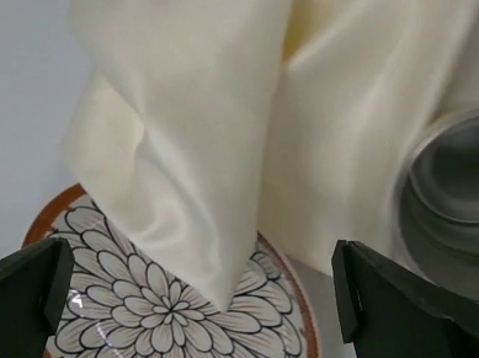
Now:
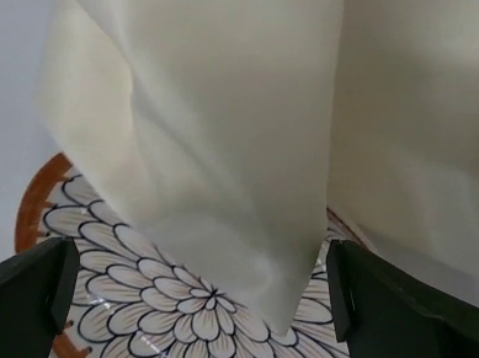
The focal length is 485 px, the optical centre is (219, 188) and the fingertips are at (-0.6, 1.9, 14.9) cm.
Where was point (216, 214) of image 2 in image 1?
[187, 229]
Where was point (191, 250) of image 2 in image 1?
[163, 252]
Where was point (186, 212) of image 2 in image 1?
[166, 227]
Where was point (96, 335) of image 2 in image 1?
[69, 346]
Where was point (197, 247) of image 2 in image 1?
[168, 250]
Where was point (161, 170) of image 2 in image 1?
[151, 199]
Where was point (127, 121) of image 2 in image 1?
[130, 165]
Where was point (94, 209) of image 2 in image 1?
[85, 237]
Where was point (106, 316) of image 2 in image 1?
[80, 331]
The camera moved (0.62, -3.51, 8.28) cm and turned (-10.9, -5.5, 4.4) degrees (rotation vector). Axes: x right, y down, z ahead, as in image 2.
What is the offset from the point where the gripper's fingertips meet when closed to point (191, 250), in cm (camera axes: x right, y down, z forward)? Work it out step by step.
Same point in image 1: (163, 252)
Lens distortion: small
Corrected for the turn = (163, 252) rotated by (10.9, 5.5, -4.4) degrees = (212, 162)
Disparity in y = 162 − 250 = -88 px
Pixels from centre = 162 − 188 = -26 px
Depth = (focal length × move down − pixels from centre × move ahead) ÷ disparity = (485 × (-3.51) − (-26) × 8.28) ÷ (-88) = (-1702.35 − (-215.28)) ÷ (-88) = -1487.07 ÷ (-88) = 16.9 cm
Right of the camera = (x − centre x) × depth ÷ focal length = (191 − 219) × 16.9 ÷ 485 = -1.0 cm
Down from the camera = (y − centre y) × depth ÷ focal length = (250 − 188) × 16.9 ÷ 485 = 2.2 cm
Offset = (right, down, depth) − fingertips = (-1.0, 2.2, 16.9) − (-0.6, 1.9, 14.9) = (-0.4, 0.3, 2.0) cm
Between the fingers? maybe
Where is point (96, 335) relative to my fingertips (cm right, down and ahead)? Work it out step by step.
Same point in image 1: (69, 346)
Lens distortion: small
Corrected for the turn = (69, 346) rotated by (10.9, 5.5, -4.4) degrees = (132, 255)
Disparity in y = 255 − 335 = -80 px
Pixels from centre = 255 − 188 = 67 px
Depth = (focal length × move down − pixels from centre × move ahead) ÷ disparity = (485 × (-3.51) − 67 × 8.28) ÷ (-80) = (-1702.35 − 554.76) ÷ (-80) = -2257.11 ÷ (-80) = 28.2 cm
Right of the camera = (x − centre x) × depth ÷ focal length = (96 − 219) × 28.2 ÷ 485 = -7.2 cm
Down from the camera = (y − centre y) × depth ÷ focal length = (335 − 188) × 28.2 ÷ 485 = 8.5 cm
Offset = (right, down, depth) − fingertips = (-7.2, 8.5, 28.2) − (-0.6, 1.9, 14.9) = (-6.6, 6.6, 13.3) cm
Between the fingers? no
